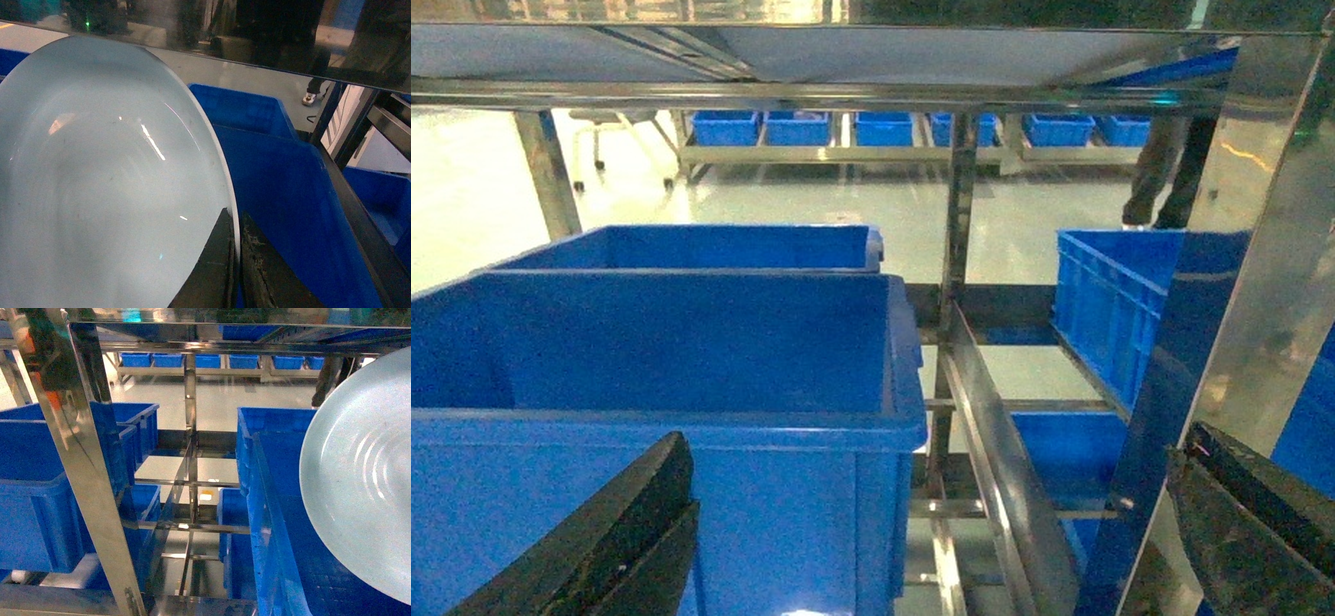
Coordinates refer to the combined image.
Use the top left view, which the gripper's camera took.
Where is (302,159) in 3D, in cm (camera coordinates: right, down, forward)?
(17.9, -0.1, 49.3)

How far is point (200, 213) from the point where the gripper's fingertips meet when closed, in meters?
0.014

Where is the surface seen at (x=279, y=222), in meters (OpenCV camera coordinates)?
(0.143, 0.128, 0.525)

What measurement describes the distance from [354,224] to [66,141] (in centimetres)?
55.9

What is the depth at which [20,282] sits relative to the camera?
143 millimetres

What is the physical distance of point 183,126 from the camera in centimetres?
11.1

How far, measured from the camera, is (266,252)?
75 millimetres

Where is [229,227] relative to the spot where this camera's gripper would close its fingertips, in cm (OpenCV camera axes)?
(-0.3, -0.1, -1.7)

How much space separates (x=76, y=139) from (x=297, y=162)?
436 mm

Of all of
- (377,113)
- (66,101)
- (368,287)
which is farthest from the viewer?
(377,113)

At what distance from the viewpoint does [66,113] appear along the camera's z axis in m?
0.142

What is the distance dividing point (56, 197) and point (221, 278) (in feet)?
0.390

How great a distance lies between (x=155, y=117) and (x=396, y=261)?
520 mm

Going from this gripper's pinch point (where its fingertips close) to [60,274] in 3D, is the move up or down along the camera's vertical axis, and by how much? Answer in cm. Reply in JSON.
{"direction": "down", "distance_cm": 4.0}

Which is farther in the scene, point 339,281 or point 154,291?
point 339,281

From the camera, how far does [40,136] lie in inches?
5.79

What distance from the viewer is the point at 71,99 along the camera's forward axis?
13.9 centimetres

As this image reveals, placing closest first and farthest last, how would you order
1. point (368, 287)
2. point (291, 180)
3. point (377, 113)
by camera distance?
point (368, 287), point (291, 180), point (377, 113)

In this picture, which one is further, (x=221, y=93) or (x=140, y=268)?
(x=221, y=93)

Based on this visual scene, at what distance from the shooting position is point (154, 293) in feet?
0.376

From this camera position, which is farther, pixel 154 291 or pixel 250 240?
pixel 154 291

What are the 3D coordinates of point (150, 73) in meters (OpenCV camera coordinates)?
(-0.026, -0.038, 0.111)

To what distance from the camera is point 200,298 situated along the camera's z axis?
61 millimetres

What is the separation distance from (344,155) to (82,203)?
0.927 meters

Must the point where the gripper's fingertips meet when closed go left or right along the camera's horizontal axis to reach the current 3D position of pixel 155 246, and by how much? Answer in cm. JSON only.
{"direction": "left", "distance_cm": 3.3}

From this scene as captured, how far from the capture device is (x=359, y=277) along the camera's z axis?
25.5cm

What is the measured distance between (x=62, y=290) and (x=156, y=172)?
0.086 metres
